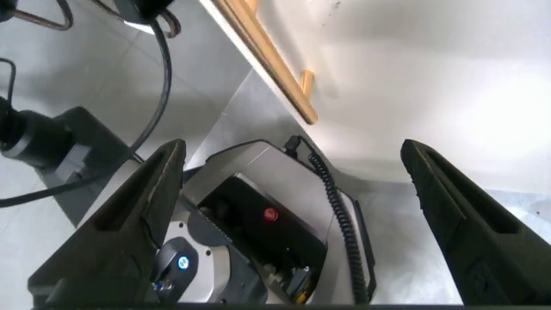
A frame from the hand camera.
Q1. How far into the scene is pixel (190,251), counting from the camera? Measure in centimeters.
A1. 37.5 cm

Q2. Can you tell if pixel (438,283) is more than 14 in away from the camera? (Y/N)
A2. Y

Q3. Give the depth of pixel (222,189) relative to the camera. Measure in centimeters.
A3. 60.6 cm

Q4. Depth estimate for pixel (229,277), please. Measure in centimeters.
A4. 36.4 cm

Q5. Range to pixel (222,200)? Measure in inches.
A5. 23.5 in

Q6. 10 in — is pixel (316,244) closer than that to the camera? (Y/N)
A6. N

